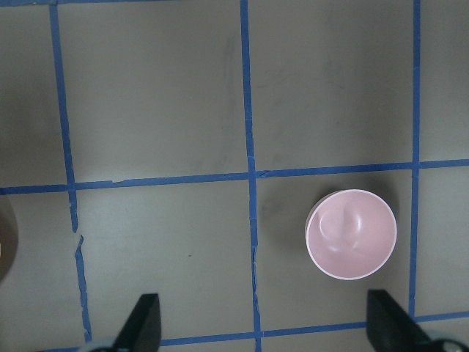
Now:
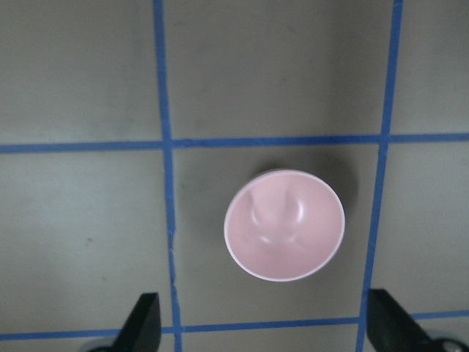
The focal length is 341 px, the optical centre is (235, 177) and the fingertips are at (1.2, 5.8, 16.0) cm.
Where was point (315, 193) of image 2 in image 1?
[370, 207]
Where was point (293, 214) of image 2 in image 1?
[351, 227]
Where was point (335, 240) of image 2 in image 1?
[390, 244]
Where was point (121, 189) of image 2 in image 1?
[216, 212]
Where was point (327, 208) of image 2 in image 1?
[380, 219]
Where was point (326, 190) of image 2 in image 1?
[380, 203]
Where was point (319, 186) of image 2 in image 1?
[374, 201]
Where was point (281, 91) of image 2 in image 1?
[336, 132]
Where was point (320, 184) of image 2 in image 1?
[375, 198]
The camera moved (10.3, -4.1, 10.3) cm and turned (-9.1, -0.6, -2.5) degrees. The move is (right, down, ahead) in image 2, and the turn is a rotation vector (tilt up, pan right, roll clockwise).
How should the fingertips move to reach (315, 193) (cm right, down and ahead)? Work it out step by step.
In image 1: (370, 207)
Lens distortion: small
With the camera's turn undone = (370, 207) rotated by (9.1, 0.6, 2.5) degrees = (374, 159)
Shift in x = 374 - 315 = 59 px
Pixels from centre = 374 - 235 = 139 px
Depth = (focal length × move right - pixels from centre × move ahead) / shift = (341 × 10.3 - 139 × 10.3) / 59 = (3512.3 - 1431.7) / 59 = 2080.6 / 59 = 35.3 cm
Right of the camera = (x - centre x) × depth / focal length = (315 - 235) × 35.3 / 341 = 8.3 cm
Down from the camera = (y - centre y) × depth / focal length = (193 - 177) × 35.3 / 341 = 1.7 cm
Offset = (right, down, depth) - fingertips = (8.3, 1.7, 35.3) - (1.2, 5.8, 16.0) = (7.1, -4.1, 19.3) cm
Between the fingers? no
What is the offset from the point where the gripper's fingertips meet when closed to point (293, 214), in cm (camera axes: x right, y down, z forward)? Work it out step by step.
In image 1: (351, 227)
Lens distortion: small
With the camera's turn undone = (351, 227) rotated by (9.1, 0.6, 2.5) degrees = (353, 178)
Shift in x = 353 - 293 = 60 px
Pixels from centre = 353 - 235 = 118 px
Depth = (focal length × move right - pixels from centre × move ahead) / shift = (341 × 10.3 - 118 × 10.3) / 60 = (3512.3 - 1215.4) / 60 = 2296.9 / 60 = 38.3 cm
Right of the camera = (x - centre x) × depth / focal length = (293 - 235) × 38.3 / 341 = 6.5 cm
Down from the camera = (y - centre y) × depth / focal length = (214 - 177) × 38.3 / 341 = 4.2 cm
Offset = (right, down, depth) - fingertips = (6.5, 4.2, 38.3) - (1.2, 5.8, 16.0) = (5.3, -1.6, 22.3) cm
Between the fingers? no
